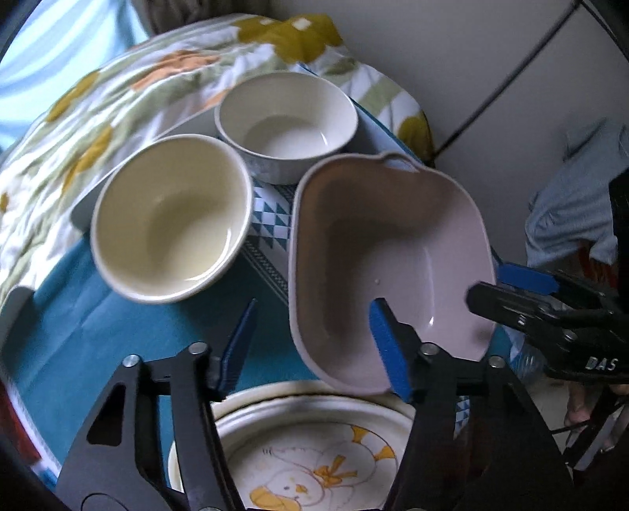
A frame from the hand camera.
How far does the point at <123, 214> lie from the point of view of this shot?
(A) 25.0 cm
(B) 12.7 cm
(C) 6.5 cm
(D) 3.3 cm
B

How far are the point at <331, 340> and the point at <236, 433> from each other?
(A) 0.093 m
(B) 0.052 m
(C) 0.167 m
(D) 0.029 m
A

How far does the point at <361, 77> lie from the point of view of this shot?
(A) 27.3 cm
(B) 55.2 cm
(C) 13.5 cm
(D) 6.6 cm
B

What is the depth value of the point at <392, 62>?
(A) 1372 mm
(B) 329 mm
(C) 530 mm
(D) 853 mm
C

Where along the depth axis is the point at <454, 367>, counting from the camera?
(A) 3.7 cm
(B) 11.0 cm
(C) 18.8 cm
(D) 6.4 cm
D

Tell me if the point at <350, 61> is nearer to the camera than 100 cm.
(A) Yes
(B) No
A

